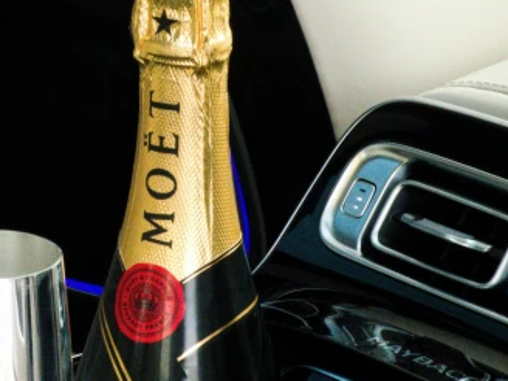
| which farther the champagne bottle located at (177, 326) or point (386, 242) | point (386, 242) |
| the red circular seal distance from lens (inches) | 34.4 |
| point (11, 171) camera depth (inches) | 50.2 |
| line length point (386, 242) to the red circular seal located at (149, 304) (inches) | 9.1 |
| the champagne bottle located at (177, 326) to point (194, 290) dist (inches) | 0.7 |
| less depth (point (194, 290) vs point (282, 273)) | point (194, 290) |
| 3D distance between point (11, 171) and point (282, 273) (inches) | 9.9 |
